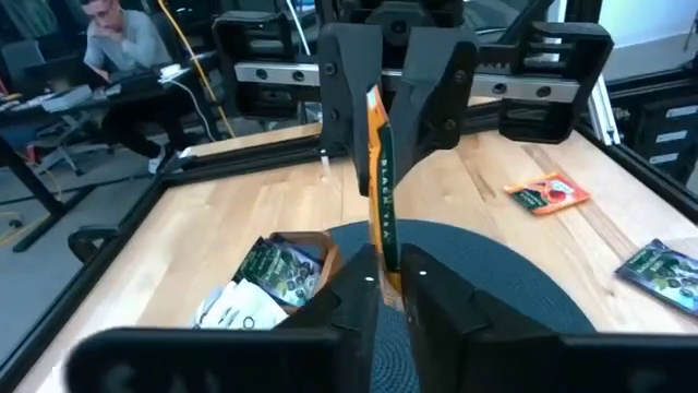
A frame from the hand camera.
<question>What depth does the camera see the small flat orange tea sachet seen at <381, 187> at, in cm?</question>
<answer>About 11.6 cm from the camera.</answer>
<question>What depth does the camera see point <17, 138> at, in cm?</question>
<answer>About 284.8 cm from the camera.</answer>
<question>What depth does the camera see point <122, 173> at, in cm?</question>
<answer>About 284.0 cm from the camera.</answer>
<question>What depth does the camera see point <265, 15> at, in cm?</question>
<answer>About 17.5 cm from the camera.</answer>
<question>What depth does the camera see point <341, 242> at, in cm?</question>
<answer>About 43.7 cm from the camera.</answer>
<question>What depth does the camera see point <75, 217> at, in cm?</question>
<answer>About 237.6 cm from the camera.</answer>
